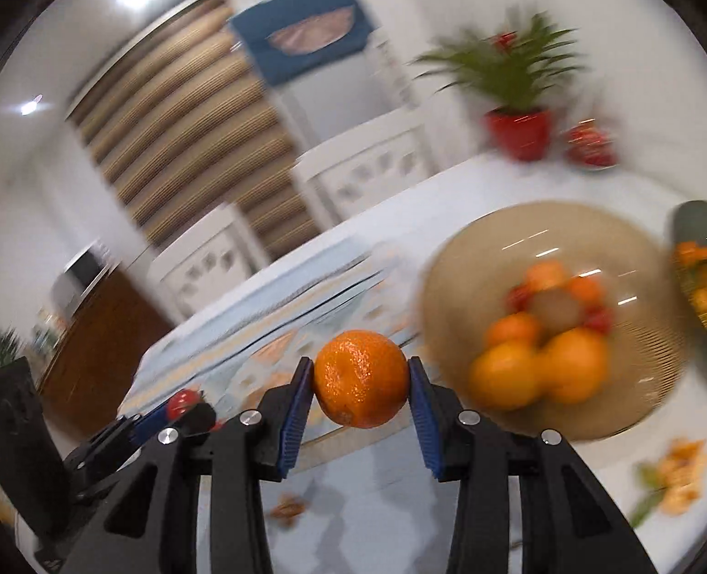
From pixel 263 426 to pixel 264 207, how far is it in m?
1.849

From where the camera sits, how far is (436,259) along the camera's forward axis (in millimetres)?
283

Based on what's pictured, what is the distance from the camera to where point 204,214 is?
5.420 feet

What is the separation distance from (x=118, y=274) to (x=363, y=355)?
2.060m

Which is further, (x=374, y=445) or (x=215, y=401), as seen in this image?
(x=215, y=401)

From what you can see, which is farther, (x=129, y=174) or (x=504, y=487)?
(x=129, y=174)

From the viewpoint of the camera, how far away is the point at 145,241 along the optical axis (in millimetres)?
1604

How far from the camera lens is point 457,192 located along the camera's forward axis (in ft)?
1.680

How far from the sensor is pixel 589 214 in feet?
0.755

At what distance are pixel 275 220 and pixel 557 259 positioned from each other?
176.4 cm

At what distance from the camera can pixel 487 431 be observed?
0.067 metres

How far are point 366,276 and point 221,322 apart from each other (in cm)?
32.8

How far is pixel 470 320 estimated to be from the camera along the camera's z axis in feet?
0.913

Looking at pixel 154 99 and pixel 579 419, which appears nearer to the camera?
pixel 579 419

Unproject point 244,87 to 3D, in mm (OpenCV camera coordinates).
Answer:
(-662, -1216, 1309)

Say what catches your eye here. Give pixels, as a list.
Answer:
- wooden cabinet (93, 341)
- microwave (79, 277)

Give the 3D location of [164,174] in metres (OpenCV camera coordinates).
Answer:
(-1.228, -0.739, 1.435)

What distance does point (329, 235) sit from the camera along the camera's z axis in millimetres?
605
